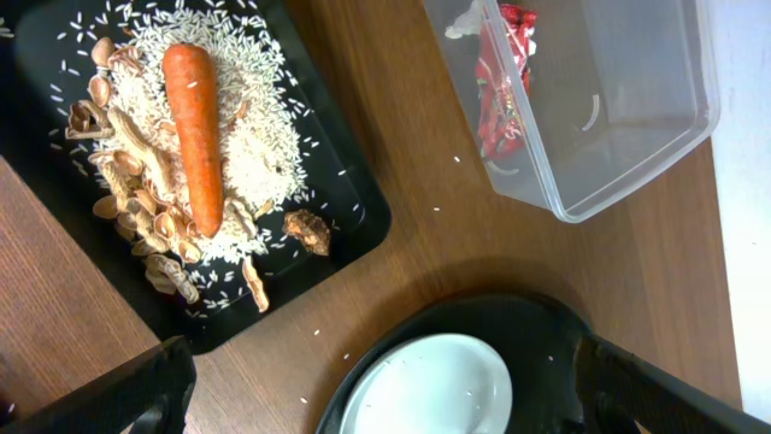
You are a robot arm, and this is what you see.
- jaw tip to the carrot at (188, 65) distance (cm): 24
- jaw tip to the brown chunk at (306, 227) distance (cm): 22
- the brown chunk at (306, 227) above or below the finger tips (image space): above
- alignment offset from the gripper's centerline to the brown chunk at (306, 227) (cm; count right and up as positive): (-6, -7)
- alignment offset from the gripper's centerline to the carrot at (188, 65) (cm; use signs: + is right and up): (-13, 5)
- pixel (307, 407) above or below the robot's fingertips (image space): below
